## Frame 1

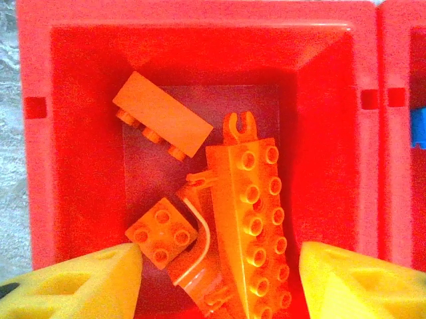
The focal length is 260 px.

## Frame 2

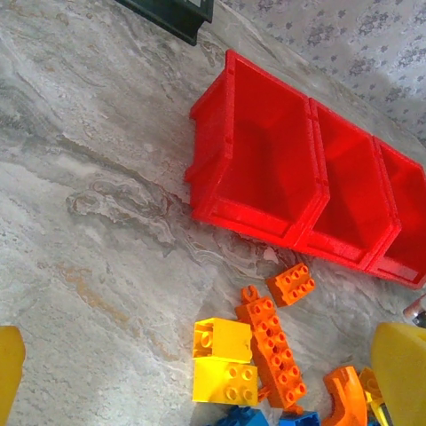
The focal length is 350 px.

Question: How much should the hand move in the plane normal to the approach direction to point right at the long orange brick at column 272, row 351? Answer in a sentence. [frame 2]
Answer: You'd go 7.4 centimetres to the right and 18.5 centimetres down.

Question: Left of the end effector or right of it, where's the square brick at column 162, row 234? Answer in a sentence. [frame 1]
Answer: That's left.

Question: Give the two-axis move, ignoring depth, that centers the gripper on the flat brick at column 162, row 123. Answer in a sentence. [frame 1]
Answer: You'd go 2.7 centimetres to the left and 3.4 centimetres up.

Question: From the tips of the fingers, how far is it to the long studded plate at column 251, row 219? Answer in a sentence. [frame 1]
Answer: I estimate 3.3 centimetres.

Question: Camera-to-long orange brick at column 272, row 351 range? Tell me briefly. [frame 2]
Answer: Somewhere near 32.5 centimetres.

